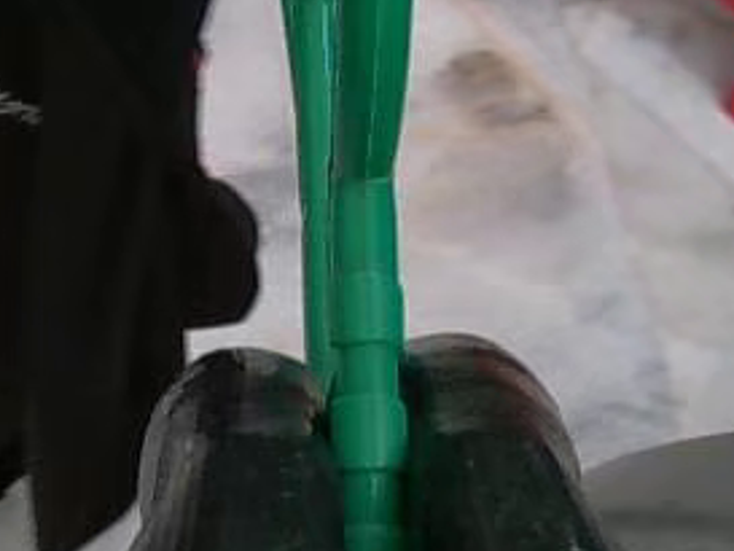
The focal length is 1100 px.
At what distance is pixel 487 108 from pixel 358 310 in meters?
1.028

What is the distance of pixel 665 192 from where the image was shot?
110.8 cm

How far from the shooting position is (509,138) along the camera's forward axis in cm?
108.1

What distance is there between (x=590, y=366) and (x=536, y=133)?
245 mm

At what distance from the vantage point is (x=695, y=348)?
1036 millimetres

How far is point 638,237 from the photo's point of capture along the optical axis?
1.072 m

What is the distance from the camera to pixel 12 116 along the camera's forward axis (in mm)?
415

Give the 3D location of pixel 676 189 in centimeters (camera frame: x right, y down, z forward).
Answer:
(30.4, -8.3, 111.4)

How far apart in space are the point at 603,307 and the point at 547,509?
982mm

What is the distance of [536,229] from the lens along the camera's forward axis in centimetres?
104.2

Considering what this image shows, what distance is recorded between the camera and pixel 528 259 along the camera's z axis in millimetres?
1024

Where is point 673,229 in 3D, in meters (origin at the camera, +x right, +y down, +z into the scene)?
(0.296, -0.042, 1.091)

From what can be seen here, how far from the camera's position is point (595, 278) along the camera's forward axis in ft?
3.401

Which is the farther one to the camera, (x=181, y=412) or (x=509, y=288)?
(x=509, y=288)

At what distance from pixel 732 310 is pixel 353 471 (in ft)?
3.453
